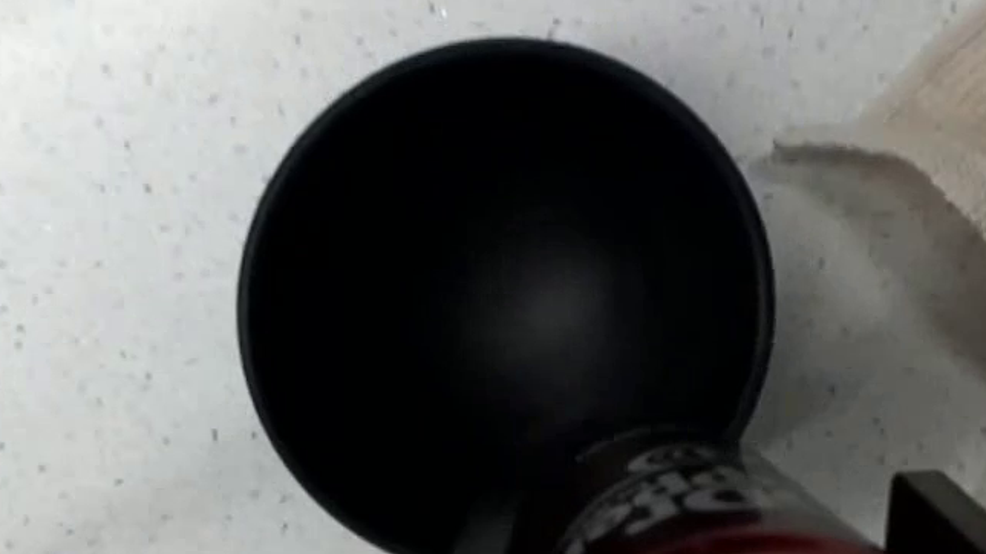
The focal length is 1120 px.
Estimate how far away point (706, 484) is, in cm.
15.9
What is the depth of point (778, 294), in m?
0.322
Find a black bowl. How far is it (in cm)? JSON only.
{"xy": [509, 262], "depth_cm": 30.5}
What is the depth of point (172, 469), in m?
0.316
